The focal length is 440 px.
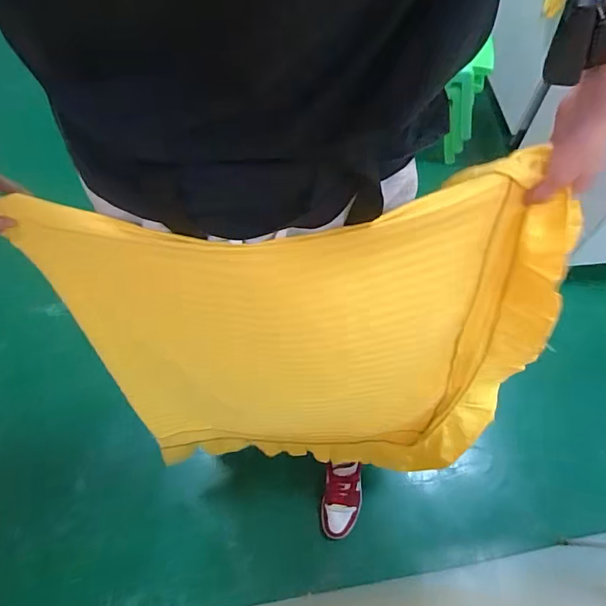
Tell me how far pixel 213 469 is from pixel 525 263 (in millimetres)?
1049

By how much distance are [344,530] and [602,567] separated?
0.613m

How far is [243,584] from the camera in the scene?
1.164m

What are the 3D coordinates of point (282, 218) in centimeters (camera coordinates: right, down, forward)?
(-1.8, -7.7, 41.4)

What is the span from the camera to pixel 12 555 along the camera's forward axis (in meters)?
1.122

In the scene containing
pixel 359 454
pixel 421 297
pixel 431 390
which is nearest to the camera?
pixel 421 297

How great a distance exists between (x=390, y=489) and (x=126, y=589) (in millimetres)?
756

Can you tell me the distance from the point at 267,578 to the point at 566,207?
3.840ft

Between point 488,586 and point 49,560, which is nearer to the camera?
point 488,586

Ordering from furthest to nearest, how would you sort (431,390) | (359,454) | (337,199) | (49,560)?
(49,560)
(359,454)
(431,390)
(337,199)

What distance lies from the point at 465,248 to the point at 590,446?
1160mm

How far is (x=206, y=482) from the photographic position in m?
1.255

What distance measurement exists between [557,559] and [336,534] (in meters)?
0.560

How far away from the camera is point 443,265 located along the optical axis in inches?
22.17

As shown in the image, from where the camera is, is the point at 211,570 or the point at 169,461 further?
the point at 211,570

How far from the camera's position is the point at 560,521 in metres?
1.138

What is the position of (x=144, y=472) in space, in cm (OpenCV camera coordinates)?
(-43.9, 47.2, 122.4)

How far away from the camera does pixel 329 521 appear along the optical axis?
1.107 metres

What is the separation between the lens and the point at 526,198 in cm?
52.2

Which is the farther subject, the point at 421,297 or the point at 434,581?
the point at 434,581

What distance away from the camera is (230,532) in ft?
3.995

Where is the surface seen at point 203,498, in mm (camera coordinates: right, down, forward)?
(-282, 558, 1239)

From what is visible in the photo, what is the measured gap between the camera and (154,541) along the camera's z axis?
1178mm
